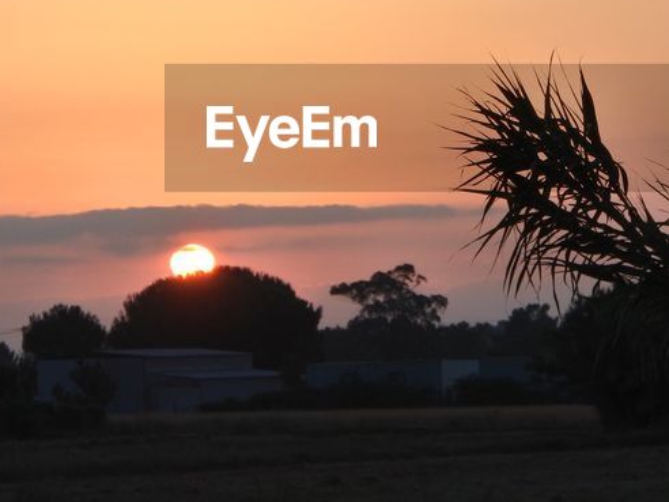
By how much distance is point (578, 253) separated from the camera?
1058cm

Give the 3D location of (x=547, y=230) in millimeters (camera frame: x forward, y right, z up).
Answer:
(10589, 1311, 125)

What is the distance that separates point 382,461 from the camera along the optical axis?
48223 mm

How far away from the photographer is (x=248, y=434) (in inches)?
2552

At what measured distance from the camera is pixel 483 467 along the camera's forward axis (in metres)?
45.0

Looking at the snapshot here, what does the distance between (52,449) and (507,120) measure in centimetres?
4731

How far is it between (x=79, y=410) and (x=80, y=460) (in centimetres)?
2172

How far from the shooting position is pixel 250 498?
33.0m

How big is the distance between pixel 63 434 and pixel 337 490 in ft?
112

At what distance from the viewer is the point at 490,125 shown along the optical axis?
10.6 meters

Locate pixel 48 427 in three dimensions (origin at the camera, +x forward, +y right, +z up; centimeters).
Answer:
(6860, -1112, -684)

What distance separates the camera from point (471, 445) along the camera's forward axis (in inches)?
2198

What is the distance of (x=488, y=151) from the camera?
10581 mm

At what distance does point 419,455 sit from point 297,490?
54.4 ft

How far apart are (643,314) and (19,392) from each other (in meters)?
63.2

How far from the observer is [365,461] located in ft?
158

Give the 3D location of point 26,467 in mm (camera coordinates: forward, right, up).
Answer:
(46135, -8030, -5621)
